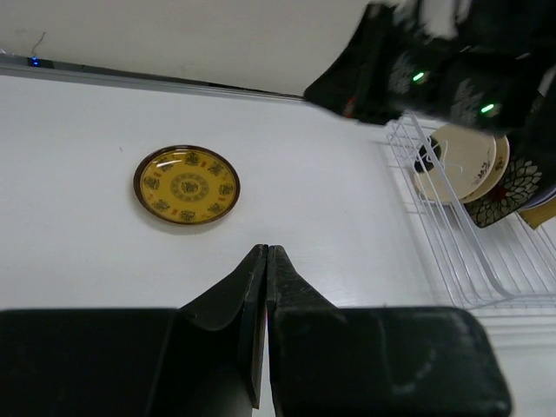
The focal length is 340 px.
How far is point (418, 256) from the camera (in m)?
0.538
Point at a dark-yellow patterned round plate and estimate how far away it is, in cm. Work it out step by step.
Position in the image: (186, 184)
Endpoints: (133, 185), (239, 185)
Apparent span = 239 - 133 = 106 px
Real span ≈ 14.4 cm
Depth = focal length · real span / apparent span = 340 · 14.4 / 106 = 46.2 cm
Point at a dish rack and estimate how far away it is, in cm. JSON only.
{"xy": [499, 267], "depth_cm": 57.3}
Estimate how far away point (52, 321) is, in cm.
3.4
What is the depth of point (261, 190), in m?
0.528
